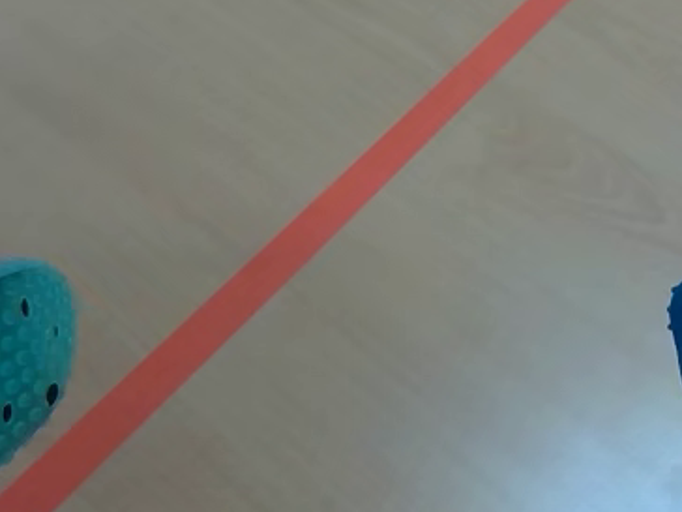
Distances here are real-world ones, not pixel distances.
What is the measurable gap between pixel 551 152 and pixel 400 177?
0.267 ft

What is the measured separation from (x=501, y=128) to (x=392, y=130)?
0.06 m

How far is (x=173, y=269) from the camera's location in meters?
0.34

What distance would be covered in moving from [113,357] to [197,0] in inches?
8.76

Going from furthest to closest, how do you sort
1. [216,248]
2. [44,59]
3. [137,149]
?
[44,59], [137,149], [216,248]

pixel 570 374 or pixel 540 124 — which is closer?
pixel 570 374

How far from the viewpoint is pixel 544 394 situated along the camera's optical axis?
0.988 ft

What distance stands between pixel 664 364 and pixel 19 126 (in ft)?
1.08

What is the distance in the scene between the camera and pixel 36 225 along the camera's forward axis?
35.2 centimetres

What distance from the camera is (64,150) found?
37.6 centimetres

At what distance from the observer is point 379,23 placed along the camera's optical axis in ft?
1.40

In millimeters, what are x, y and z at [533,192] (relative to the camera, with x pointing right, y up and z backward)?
(96, 32, -359)

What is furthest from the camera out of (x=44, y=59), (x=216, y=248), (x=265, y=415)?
(x=44, y=59)

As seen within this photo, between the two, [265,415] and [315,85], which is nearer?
[265,415]

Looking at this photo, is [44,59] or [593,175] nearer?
[593,175]

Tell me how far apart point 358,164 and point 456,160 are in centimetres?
4.9

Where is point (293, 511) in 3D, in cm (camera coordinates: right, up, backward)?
(-1.8, -9.6, -27.9)

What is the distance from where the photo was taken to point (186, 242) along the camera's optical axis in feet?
1.14

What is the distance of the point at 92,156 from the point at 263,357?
139 mm

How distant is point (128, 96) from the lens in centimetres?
39.5

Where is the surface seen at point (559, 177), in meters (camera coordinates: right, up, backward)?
(0.111, 0.040, -0.364)

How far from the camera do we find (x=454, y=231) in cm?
34.7

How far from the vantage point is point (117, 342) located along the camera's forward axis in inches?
12.58
